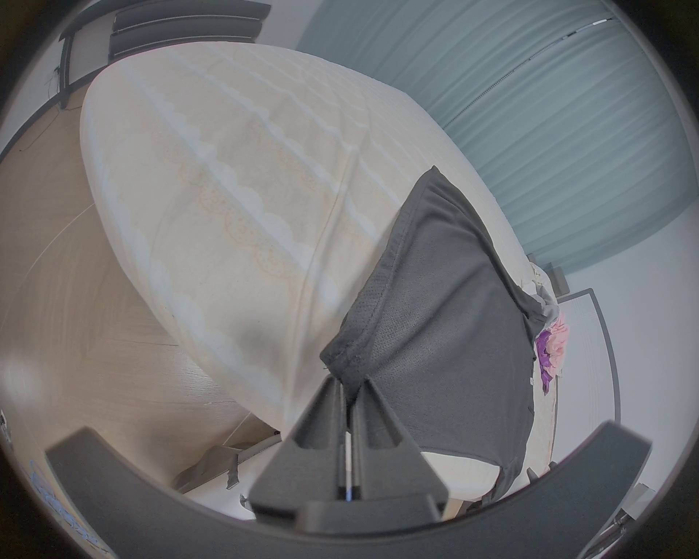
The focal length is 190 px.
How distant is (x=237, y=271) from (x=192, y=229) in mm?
39

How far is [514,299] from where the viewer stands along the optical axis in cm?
34.4

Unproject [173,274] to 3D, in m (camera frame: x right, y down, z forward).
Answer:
(-0.098, -0.002, 0.083)

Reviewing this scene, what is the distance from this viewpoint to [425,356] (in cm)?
15.3

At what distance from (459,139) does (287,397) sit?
1.73m

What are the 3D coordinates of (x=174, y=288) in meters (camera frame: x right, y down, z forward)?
(-0.096, 0.005, 0.083)

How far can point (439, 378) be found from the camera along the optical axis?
15.4cm

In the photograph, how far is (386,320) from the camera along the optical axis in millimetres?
143

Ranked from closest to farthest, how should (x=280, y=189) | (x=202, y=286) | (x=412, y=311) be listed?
(x=202, y=286), (x=280, y=189), (x=412, y=311)

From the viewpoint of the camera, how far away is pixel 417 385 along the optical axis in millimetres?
139

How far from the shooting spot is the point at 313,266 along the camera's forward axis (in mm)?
127

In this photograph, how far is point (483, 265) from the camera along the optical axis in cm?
29.2

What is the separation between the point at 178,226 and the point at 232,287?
0.05m

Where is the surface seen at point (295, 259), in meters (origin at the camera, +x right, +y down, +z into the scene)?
(-0.034, -0.013, 0.122)

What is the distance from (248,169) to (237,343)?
0.12 meters

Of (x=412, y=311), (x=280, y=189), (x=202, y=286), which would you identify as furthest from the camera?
(x=412, y=311)

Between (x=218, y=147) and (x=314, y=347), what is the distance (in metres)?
0.17

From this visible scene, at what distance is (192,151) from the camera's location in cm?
9.9

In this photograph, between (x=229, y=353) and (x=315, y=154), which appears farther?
(x=315, y=154)

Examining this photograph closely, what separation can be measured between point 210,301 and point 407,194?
0.806ft

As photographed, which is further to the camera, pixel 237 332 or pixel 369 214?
pixel 369 214

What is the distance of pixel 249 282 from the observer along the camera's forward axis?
0.10 metres

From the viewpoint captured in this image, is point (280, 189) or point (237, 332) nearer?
point (237, 332)
